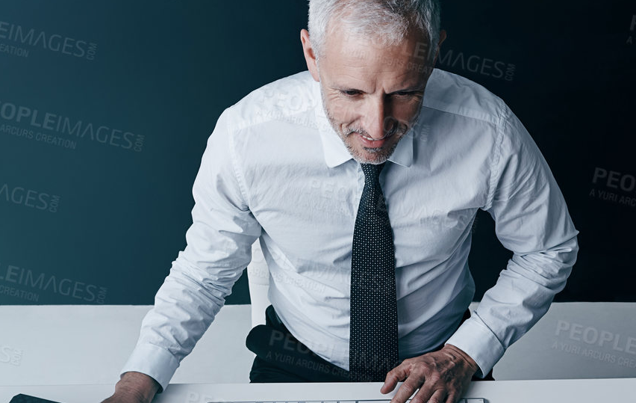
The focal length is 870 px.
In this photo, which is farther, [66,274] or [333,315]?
[66,274]

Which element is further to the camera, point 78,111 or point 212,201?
point 78,111

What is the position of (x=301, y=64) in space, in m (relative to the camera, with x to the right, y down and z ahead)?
(-0.04, -0.38, 2.43)

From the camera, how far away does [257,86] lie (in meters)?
2.51

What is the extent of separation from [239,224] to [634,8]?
4.48ft

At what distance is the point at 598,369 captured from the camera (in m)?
2.58

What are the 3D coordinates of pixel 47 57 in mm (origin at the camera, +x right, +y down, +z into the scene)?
(-752, -395, 2451)

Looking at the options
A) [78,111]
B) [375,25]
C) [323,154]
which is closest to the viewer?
[375,25]

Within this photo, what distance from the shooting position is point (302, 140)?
62.7 inches

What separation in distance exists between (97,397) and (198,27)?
4.23ft

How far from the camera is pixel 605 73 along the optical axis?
2.46 meters

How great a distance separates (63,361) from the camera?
2.59 metres

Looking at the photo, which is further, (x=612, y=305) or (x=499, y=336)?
(x=612, y=305)

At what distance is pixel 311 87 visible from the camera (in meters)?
1.61

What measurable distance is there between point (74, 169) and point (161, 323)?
3.86 ft

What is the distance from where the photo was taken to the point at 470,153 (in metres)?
1.61

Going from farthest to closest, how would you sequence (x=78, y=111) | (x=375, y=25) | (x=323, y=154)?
(x=78, y=111) → (x=323, y=154) → (x=375, y=25)

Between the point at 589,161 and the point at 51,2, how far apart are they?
1592 millimetres

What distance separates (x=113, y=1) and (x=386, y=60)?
1263 millimetres

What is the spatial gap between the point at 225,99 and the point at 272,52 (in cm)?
19

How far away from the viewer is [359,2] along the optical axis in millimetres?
1345

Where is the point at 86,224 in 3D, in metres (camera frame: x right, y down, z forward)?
(-0.71, 0.07, 2.68)

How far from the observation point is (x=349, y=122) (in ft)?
4.85
